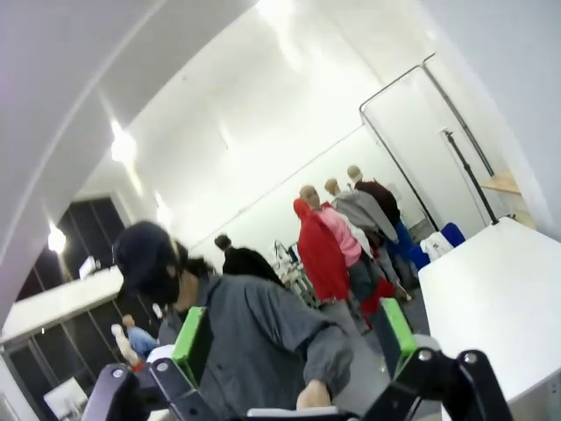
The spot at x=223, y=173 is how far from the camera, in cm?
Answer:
Its depth is about 660.2 centimetres.
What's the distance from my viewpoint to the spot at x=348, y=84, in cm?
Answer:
Close to 553.7 centimetres.
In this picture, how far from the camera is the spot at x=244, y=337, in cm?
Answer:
79.9 centimetres.
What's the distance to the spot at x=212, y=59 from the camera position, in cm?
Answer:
It's 604.5 centimetres away.
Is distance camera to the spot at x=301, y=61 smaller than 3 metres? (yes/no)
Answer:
no
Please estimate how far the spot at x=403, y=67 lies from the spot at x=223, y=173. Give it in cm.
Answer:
Roughly 424.0 centimetres.
